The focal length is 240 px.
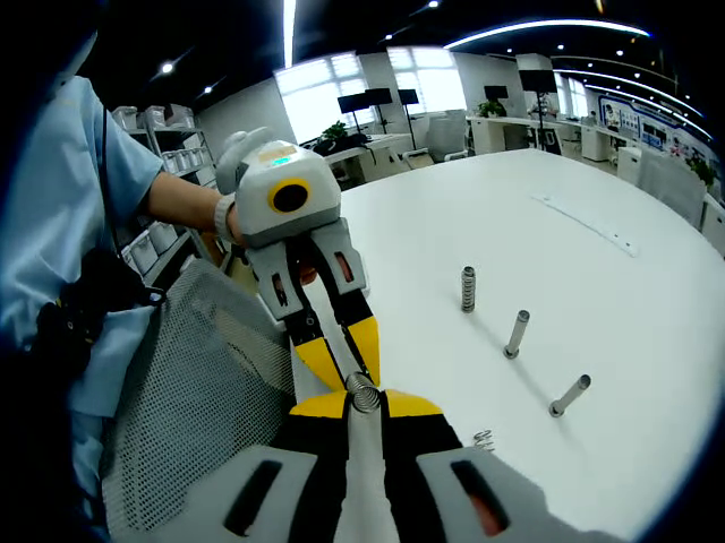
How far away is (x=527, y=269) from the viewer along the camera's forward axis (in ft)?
0.962

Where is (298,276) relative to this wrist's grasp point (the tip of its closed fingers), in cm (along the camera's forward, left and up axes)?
(6.0, 5.9, 6.5)

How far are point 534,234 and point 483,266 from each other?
0.472 ft

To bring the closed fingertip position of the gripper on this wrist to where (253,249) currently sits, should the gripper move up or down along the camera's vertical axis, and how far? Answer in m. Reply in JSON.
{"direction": "up", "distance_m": 0.086}

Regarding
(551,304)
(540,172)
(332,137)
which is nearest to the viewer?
(551,304)

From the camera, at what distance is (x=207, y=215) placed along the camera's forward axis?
22.3cm

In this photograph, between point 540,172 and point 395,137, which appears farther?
point 395,137

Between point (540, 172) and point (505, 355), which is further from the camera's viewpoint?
point (540, 172)

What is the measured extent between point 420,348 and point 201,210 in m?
0.298

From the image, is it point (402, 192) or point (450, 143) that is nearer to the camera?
point (402, 192)

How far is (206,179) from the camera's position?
2.643 m

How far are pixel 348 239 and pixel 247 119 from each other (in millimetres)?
5033

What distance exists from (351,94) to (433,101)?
5.565ft

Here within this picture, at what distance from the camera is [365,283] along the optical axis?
17.4 cm

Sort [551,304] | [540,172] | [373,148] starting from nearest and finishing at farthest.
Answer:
[551,304], [540,172], [373,148]

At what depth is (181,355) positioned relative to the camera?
0.187 metres

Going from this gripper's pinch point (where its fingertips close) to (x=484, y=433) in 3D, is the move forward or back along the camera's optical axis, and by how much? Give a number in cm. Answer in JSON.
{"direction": "forward", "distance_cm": 3.2}

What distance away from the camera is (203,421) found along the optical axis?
16.2 centimetres

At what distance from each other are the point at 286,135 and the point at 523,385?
4.900m

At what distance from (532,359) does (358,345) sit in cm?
18.6

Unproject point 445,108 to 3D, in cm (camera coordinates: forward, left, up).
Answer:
(391.2, -166.4, 366.7)

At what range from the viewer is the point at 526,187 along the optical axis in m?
0.508

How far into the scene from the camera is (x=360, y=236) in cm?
48.7

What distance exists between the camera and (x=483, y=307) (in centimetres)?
27.0

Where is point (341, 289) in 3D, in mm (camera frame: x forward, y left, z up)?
(171, 19, -6)

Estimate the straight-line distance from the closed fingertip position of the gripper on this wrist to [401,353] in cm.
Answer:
13.3

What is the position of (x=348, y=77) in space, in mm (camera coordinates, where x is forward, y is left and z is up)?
(3356, 365, 3907)
